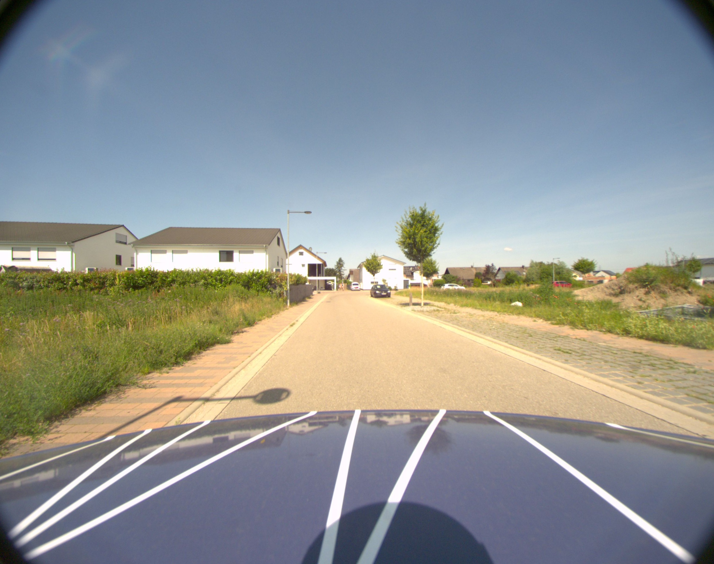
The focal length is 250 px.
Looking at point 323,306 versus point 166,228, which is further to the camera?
point 166,228

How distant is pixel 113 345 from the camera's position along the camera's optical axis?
5.14 m

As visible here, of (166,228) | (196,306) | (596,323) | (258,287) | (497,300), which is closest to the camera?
(596,323)

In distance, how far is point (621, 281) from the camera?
1179 centimetres

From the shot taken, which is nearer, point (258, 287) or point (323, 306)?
point (258, 287)

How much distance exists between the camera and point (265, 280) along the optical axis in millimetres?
16468

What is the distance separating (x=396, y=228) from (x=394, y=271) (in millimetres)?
40583

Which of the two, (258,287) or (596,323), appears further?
(258,287)

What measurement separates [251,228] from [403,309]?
27912 millimetres

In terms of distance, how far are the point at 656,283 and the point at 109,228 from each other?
4795 cm

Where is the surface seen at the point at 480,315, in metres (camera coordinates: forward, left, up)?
(11.21, -5.47, -1.38)

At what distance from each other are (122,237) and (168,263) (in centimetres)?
1200

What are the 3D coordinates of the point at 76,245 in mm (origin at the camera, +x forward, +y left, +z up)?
(26252, 29565, 4142)

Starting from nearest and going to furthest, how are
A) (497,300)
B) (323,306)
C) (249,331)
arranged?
(249,331) < (497,300) < (323,306)

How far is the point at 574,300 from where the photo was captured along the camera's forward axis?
1246 centimetres

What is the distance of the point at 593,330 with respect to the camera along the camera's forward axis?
6.93 meters

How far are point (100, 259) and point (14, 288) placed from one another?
17.6m

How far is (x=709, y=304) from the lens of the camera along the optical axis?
957 centimetres

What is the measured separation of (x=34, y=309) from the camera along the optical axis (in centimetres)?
1077

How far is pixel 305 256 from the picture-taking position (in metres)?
53.3

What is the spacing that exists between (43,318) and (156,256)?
21.8m

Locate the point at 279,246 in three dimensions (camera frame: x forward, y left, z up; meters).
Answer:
(34.73, 10.93, 5.29)

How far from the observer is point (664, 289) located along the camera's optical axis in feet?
34.5
